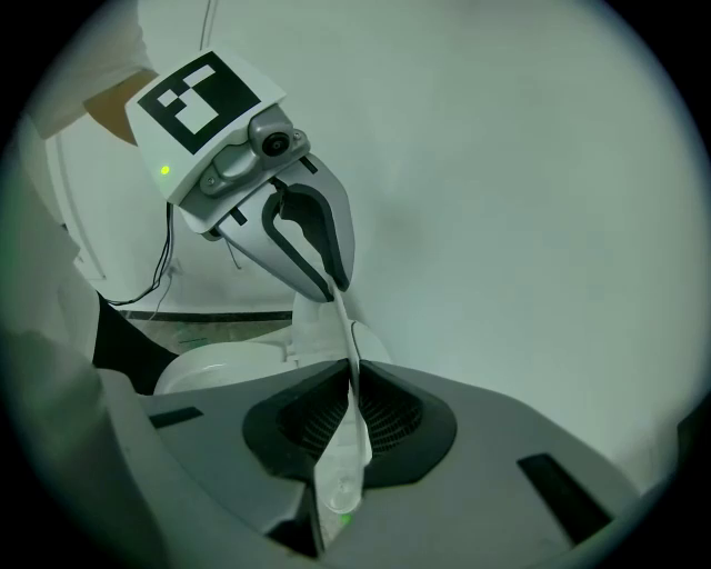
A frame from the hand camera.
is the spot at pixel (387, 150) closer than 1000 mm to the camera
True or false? True
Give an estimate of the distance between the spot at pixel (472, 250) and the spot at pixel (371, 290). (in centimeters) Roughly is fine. Approximately 48 cm
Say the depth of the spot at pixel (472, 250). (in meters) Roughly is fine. Approximately 0.36 m
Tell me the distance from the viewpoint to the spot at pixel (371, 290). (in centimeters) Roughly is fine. Approximately 78 cm
